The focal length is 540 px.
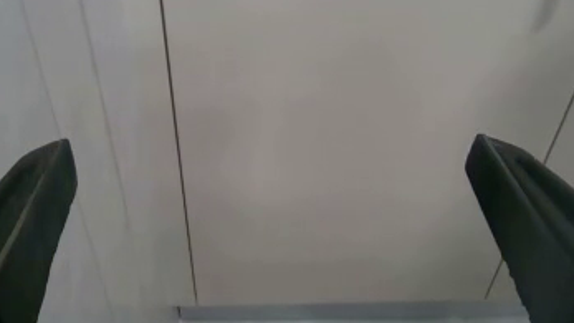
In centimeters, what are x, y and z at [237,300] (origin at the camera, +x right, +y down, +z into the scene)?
(-7.0, 19.3, 73.6)

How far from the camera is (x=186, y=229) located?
642 mm

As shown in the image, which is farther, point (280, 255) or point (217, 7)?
point (280, 255)

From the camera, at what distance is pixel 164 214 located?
2.042 ft

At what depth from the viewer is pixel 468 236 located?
67.7 centimetres

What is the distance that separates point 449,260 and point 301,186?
238mm

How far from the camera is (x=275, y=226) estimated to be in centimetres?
64.2

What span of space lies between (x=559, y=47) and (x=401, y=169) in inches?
7.41

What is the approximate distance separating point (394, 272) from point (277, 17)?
38.9 cm

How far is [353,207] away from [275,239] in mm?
102

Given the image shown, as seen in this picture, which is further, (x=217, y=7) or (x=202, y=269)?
(x=202, y=269)

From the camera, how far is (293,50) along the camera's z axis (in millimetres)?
500

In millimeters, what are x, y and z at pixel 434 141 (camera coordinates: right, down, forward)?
(152, -20, 578)

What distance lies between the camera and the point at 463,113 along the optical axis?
1.826 ft

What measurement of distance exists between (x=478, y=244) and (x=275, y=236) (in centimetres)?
25.5

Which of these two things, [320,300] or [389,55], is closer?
[389,55]

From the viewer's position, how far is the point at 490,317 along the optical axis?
32.51 inches

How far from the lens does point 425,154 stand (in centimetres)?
58.8

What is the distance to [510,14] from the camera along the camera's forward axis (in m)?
0.49

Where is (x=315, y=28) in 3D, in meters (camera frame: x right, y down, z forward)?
(0.024, -0.118, 0.488)

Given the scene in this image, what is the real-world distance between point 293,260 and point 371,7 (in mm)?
340
